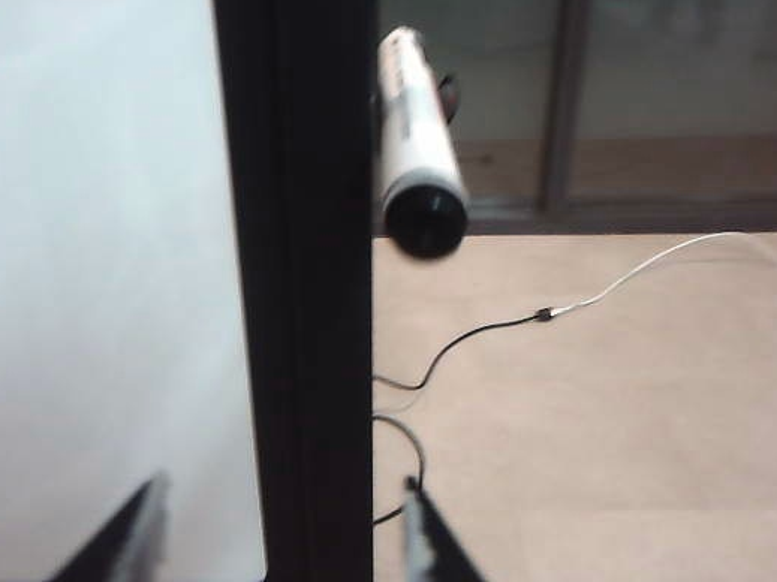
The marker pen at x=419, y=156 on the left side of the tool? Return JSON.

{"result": false}

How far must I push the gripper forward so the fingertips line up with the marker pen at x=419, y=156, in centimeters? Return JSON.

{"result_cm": 5.5}

